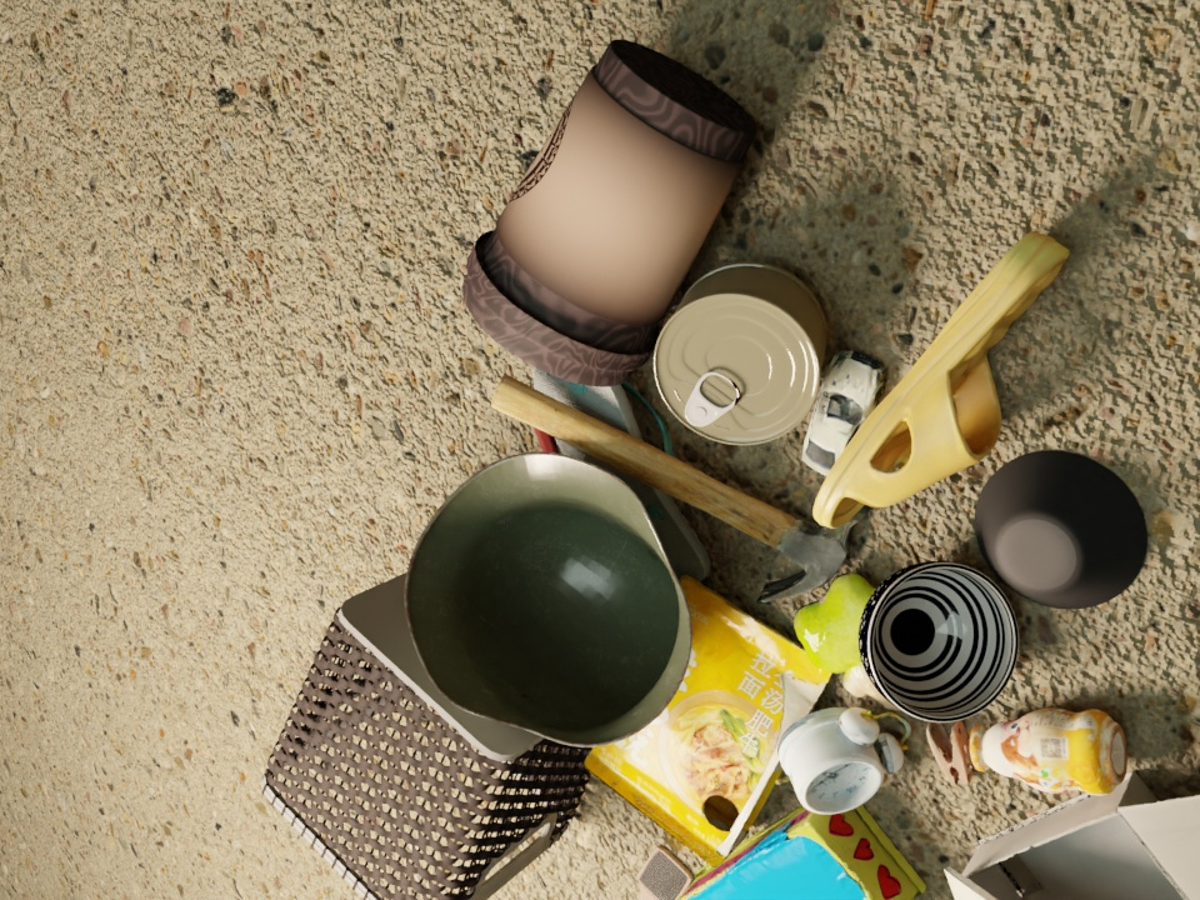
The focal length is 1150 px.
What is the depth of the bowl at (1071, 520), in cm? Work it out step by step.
Edge pixels: (974, 531), (1148, 531)
Physical size ≈ 12.6 cm
Size in the image = 1148 − 974 = 174 px
Depth = focal length × physical size / size in the image = 1150 × 12.6 / 174 = 83.3 cm
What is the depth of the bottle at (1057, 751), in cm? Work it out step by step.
Edge pixels: (968, 749), (1126, 753)
Physical size ≈ 12.1 cm
Size in the image = √((1126 − 968)² + (753 − 749)²) = 158 px
Depth = focal length × physical size / size in the image = 1150 × 12.1 / 158 = 88.1 cm
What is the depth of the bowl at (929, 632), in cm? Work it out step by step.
Edge pixels: (938, 561), (938, 723)
Physical size ≈ 12.5 cm
Size in the image = 723 − 561 = 162 px
Depth = focal length × physical size / size in the image = 1150 × 12.5 / 162 = 88.7 cm
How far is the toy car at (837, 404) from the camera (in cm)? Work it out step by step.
Edge pixels: (866, 354), (811, 469)
Physical size ≈ 10.1 cm
Size in the image = √((866 − 811)² + (469 − 354)²) = 127 px
Depth = focal length × physical size / size in the image = 1150 × 10.1 / 127 = 91.5 cm
